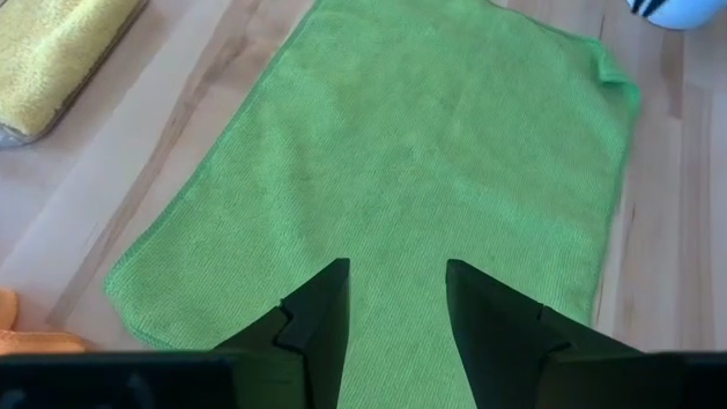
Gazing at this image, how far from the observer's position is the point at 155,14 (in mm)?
317

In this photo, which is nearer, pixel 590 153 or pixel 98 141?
pixel 98 141

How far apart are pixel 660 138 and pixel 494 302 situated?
344 millimetres

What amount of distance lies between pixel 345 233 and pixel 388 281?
45 mm

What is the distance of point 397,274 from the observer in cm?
25.6

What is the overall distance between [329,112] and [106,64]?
0.18 meters

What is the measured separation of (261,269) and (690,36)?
459 mm

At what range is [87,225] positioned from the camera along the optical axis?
25.0 cm

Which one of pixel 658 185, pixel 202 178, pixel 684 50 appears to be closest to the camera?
pixel 202 178

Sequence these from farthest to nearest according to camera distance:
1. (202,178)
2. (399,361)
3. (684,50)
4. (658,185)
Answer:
(684,50)
(658,185)
(202,178)
(399,361)

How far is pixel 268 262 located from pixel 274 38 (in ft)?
0.64

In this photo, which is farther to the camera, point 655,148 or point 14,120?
point 655,148

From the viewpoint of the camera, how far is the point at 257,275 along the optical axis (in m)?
0.25

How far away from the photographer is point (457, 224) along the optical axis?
0.896 ft

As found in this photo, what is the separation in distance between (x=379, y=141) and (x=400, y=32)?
11.4 cm

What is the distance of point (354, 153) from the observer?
287mm

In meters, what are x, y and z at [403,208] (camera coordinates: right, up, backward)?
(0.030, -0.003, -0.274)

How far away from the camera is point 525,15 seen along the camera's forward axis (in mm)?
356

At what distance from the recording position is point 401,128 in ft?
0.98

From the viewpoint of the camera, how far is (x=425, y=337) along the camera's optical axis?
243 mm

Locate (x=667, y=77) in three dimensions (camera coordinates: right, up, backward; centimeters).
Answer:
(28.3, 11.8, -34.4)

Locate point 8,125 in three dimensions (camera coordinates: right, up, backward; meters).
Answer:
(-0.241, 0.054, -0.253)

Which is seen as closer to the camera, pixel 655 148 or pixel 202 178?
pixel 202 178
